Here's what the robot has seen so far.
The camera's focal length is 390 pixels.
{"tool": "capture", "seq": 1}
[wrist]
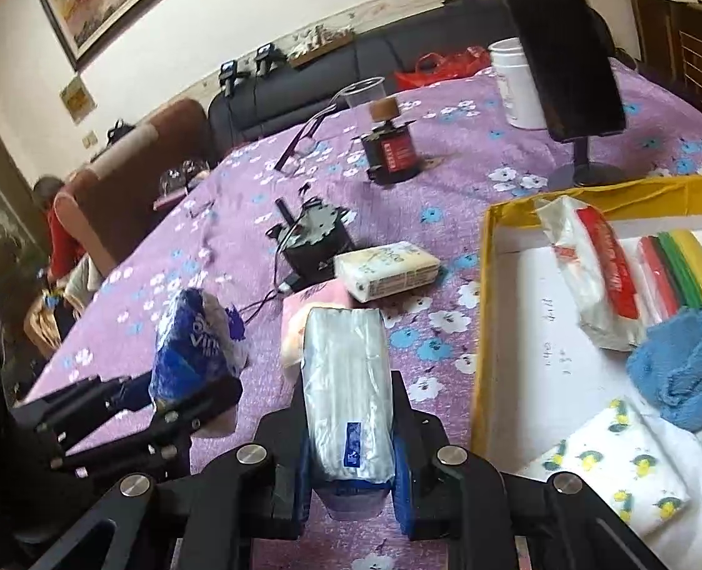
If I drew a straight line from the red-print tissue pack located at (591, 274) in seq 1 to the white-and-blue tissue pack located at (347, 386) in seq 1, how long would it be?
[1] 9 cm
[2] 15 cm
[2]

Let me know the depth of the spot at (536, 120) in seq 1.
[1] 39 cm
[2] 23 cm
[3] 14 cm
[1]

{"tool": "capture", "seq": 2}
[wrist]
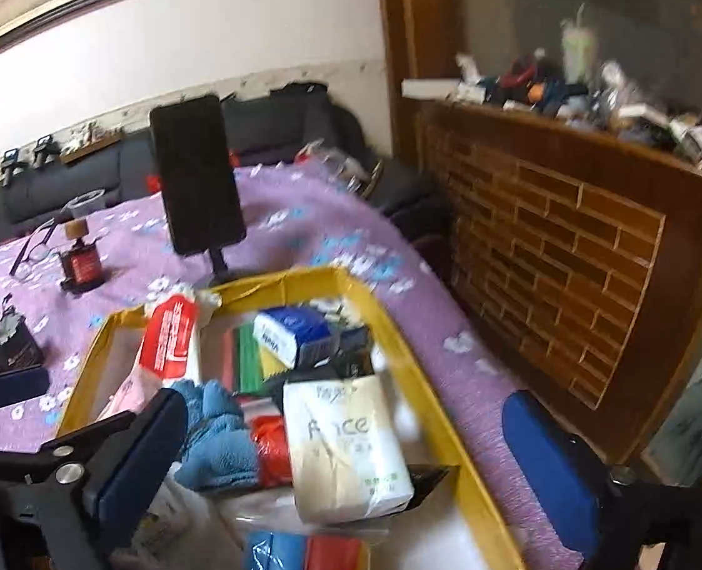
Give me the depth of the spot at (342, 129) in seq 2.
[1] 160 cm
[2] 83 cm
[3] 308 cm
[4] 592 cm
[1]

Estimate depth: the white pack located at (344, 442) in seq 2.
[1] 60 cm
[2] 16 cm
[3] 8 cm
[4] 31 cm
[2]

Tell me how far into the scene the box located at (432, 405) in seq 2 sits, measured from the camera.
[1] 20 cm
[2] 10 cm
[1]

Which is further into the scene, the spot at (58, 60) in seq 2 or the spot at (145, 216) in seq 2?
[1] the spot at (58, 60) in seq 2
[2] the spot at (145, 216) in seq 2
[1]

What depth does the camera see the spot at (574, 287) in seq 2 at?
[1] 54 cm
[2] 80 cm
[2]

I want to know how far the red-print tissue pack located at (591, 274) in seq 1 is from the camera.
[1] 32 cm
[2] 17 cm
[2]

